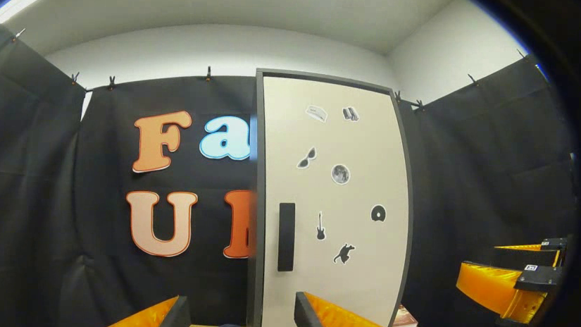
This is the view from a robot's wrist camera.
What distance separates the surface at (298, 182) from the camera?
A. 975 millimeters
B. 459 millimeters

B

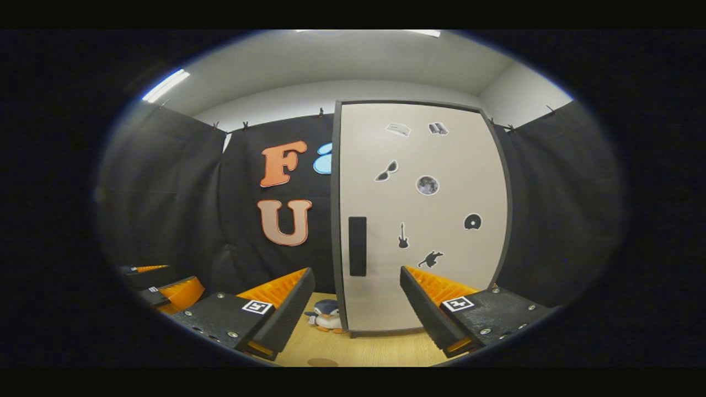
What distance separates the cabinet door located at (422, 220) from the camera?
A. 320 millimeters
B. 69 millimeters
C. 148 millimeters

A

